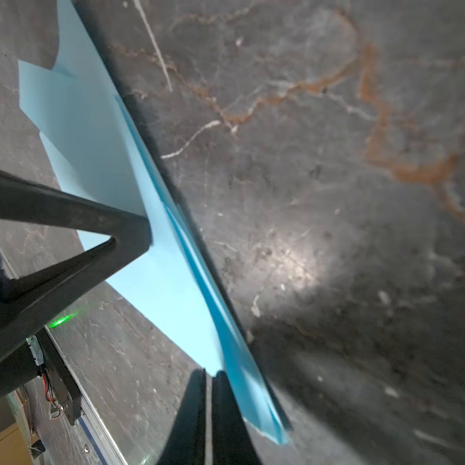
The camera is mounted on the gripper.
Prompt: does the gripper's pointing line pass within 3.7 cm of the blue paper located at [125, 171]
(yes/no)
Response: no

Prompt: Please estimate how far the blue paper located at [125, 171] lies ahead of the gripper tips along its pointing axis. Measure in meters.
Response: 0.061 m

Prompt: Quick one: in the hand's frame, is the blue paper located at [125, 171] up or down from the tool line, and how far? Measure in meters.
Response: up: 0.056 m

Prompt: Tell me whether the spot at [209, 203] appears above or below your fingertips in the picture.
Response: above

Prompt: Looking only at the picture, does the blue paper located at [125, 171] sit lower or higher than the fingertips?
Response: higher

